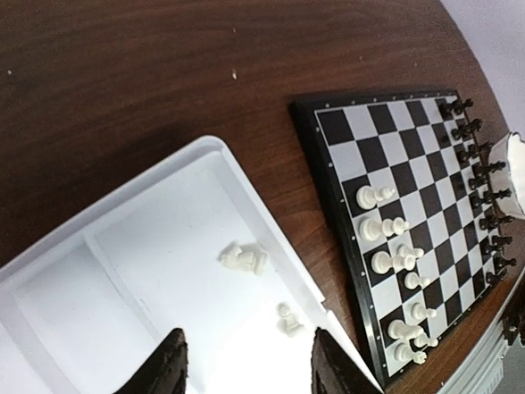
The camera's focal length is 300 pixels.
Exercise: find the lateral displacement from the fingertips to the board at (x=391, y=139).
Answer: 13.9 cm to the right
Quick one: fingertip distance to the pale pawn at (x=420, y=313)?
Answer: 22.5 cm
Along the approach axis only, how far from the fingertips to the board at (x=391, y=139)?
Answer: 20.6 cm
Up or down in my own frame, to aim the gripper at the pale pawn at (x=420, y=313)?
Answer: down
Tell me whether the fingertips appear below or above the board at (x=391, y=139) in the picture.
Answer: below
